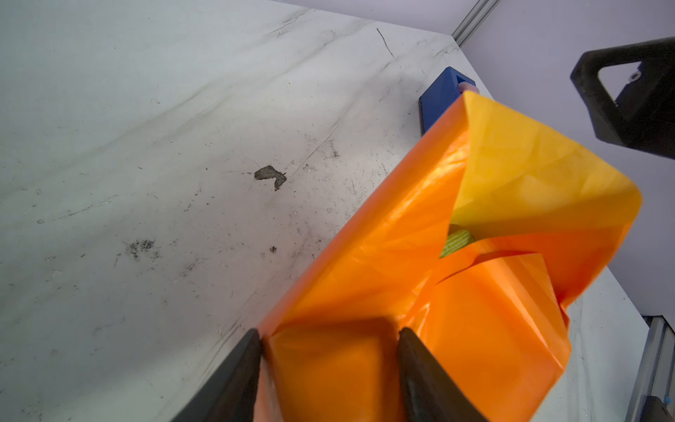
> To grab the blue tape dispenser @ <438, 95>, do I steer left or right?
right
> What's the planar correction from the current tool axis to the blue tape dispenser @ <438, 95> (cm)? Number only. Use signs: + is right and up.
17.1, 7.0
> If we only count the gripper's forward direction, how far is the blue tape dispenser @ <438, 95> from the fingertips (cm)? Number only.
34.8
